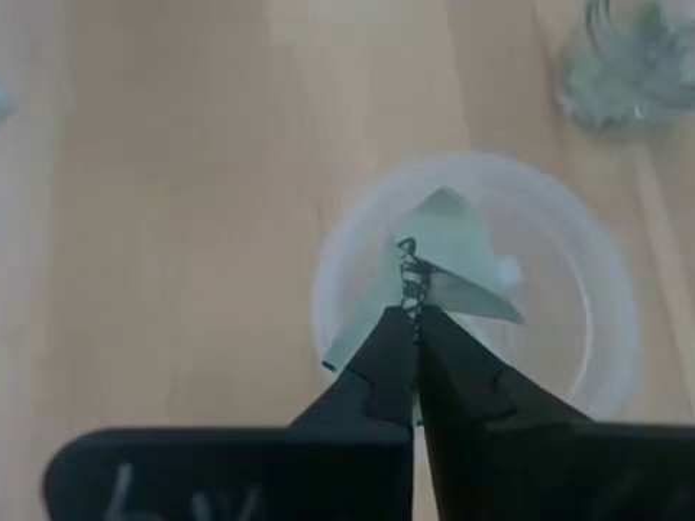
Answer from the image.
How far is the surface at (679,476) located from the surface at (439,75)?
8.9 in
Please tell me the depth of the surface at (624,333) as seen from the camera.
6.1 in
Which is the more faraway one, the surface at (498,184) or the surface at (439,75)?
The surface at (439,75)
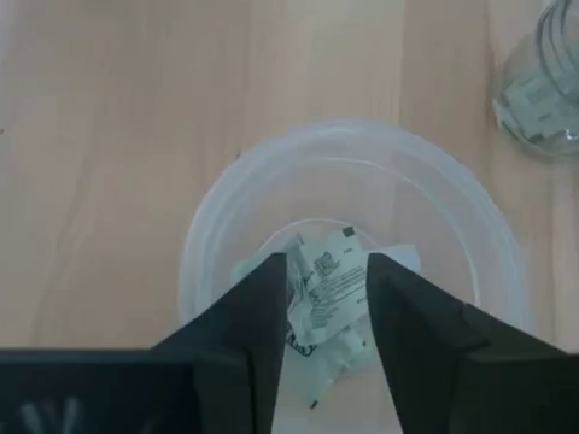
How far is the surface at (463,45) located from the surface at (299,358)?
7.2 in
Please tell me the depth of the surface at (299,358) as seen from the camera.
6.0 in
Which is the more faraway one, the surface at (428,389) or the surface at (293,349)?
The surface at (293,349)
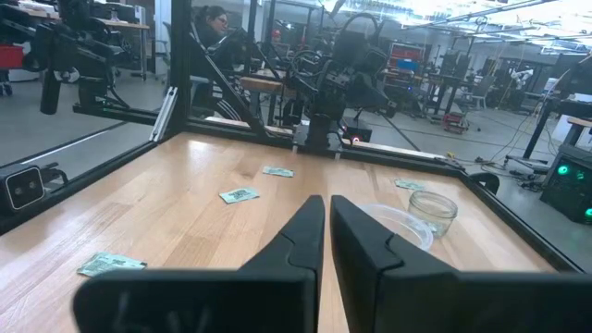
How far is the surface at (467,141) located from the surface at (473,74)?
37.4 in
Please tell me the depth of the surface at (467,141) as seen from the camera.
159.5 in
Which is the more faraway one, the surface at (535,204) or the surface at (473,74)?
The surface at (473,74)
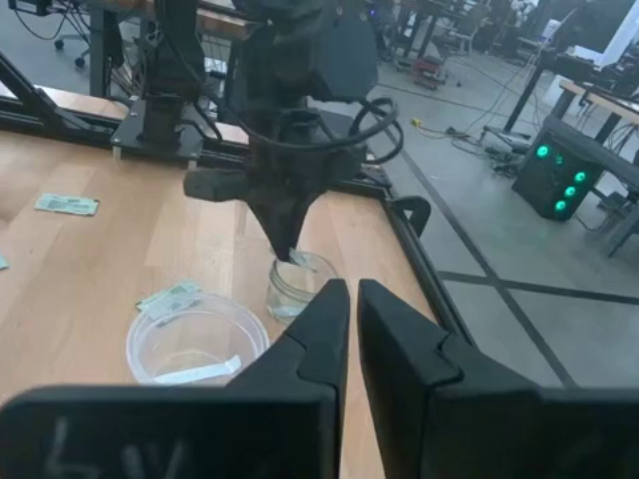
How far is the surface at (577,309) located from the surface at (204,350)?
95.9 in
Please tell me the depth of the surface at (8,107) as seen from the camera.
23.8 in
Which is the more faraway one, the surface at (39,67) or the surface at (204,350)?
The surface at (39,67)
